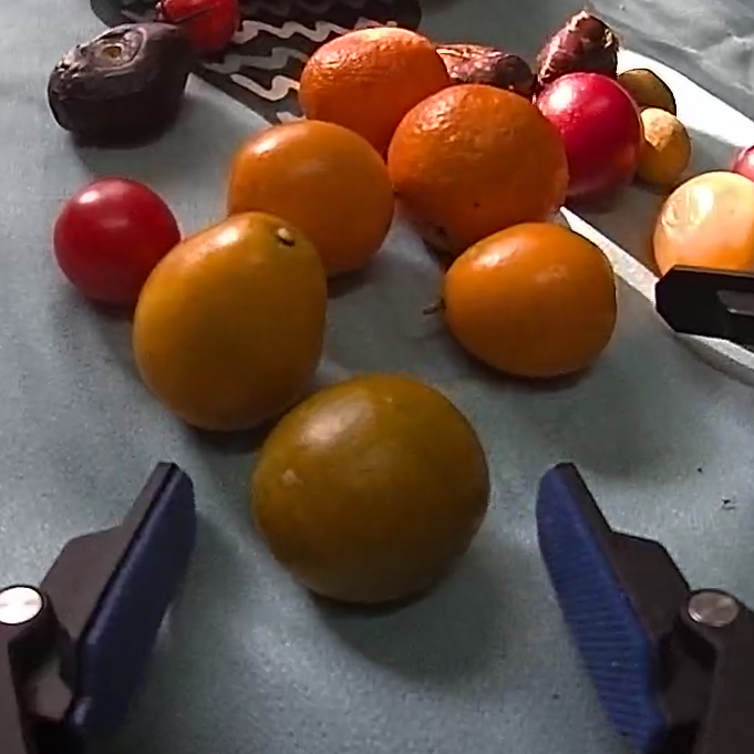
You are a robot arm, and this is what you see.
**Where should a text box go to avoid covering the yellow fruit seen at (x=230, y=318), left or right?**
right

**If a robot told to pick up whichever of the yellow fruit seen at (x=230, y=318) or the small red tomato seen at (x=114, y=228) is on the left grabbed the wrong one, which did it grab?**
the yellow fruit

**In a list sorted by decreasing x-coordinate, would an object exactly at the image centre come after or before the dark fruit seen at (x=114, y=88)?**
before

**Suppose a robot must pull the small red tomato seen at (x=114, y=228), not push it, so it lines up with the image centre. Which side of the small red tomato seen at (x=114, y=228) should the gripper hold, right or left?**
right

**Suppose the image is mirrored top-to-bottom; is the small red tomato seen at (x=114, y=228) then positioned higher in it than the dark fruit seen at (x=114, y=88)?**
yes

